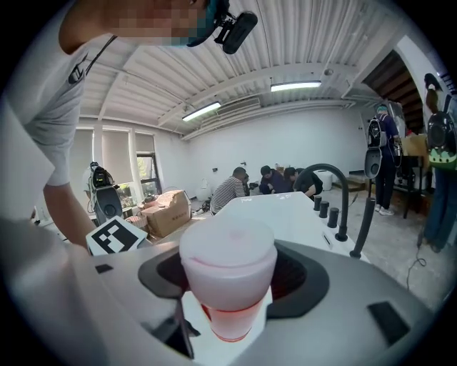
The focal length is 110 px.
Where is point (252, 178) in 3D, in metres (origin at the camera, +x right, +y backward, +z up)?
(0.775, -3.690, 0.250)

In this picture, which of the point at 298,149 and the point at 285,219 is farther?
the point at 298,149

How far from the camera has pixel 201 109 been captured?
2415mm

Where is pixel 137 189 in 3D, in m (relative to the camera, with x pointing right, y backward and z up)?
(-2.487, -2.389, -0.112)

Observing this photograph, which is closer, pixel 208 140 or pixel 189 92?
pixel 189 92

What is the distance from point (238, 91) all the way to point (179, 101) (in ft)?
5.088

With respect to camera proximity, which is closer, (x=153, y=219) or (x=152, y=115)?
(x=153, y=219)

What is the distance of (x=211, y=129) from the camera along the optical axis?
3.819 meters

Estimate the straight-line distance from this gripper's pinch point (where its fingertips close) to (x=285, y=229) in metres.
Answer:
0.541

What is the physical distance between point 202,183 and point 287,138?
132.93 inches

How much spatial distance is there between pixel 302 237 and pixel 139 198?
3452mm

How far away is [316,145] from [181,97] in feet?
13.324

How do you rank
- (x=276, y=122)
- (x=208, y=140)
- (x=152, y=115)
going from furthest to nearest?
1. (x=208, y=140)
2. (x=276, y=122)
3. (x=152, y=115)

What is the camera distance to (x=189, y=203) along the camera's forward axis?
2172mm

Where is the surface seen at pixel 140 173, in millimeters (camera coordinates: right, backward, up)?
(-2761, -2764, 378)

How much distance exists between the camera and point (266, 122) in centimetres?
316.8

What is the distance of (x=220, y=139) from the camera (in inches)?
151.18

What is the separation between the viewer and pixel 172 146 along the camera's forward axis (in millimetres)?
3686

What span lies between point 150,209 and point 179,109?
255.9 cm

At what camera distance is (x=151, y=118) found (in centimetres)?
255.5

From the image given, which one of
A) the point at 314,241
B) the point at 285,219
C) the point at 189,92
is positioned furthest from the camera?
the point at 189,92

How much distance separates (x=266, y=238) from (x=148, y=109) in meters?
3.647

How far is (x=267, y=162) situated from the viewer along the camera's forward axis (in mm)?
3411

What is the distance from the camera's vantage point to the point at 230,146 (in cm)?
376.3

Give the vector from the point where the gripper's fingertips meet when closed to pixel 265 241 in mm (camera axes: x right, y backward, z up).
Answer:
(30, 44, 17)

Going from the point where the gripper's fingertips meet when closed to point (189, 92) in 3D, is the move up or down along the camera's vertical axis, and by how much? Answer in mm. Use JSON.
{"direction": "up", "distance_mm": 2256}

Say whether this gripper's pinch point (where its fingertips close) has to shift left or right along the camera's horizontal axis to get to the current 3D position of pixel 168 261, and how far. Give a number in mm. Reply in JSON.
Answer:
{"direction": "left", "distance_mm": 36}
